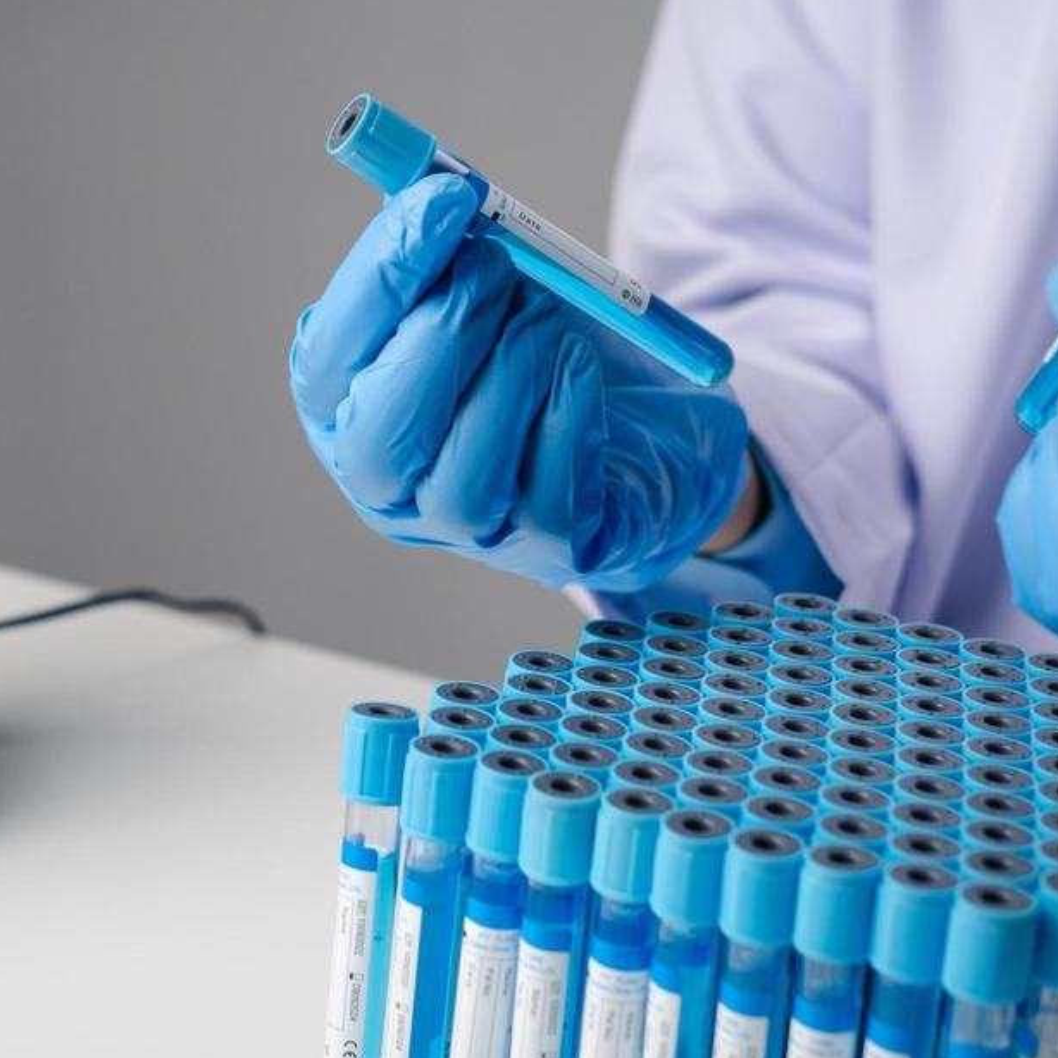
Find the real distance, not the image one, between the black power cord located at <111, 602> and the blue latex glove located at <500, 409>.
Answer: 33.5 cm
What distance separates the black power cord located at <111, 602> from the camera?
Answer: 129.0 cm
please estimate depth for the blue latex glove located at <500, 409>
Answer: 98.1 cm
